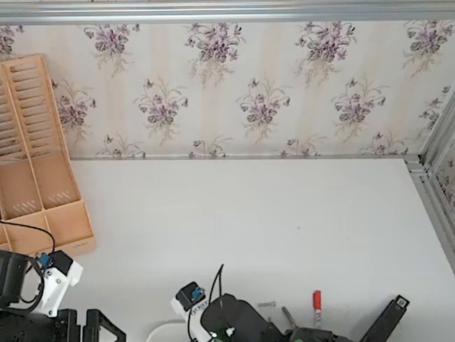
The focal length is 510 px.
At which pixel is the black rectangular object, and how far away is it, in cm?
(380, 330), 94.7 cm
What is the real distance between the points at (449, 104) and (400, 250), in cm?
37.0
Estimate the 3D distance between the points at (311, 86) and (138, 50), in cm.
39.3
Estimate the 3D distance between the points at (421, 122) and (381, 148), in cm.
10.8
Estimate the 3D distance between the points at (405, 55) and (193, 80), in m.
0.451
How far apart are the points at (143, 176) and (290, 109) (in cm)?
37.9
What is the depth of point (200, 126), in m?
1.203
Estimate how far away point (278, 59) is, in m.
1.092
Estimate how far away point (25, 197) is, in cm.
114.4
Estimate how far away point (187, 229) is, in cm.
110.1
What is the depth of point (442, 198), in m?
1.221
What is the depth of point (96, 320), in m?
0.643
